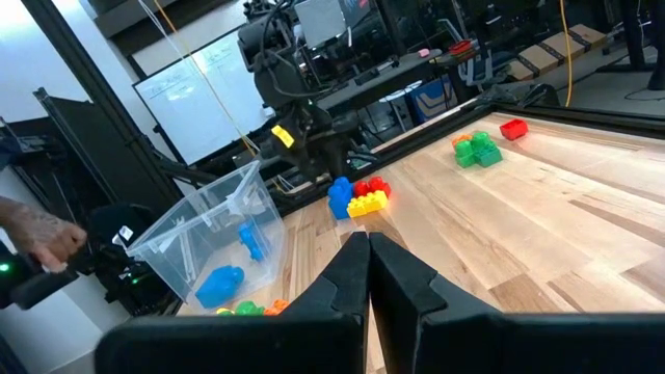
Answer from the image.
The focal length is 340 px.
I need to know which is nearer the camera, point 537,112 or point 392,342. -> point 392,342
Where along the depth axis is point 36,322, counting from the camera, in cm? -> roughly 217.5 cm
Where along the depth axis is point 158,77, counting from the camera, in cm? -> roughly 326.6 cm
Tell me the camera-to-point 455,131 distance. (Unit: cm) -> roughly 76.1 cm
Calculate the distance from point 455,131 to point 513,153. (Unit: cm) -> roughly 24.0 cm
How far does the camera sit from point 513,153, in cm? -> roughly 53.3 cm
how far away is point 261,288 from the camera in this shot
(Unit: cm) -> roughly 51.8 cm
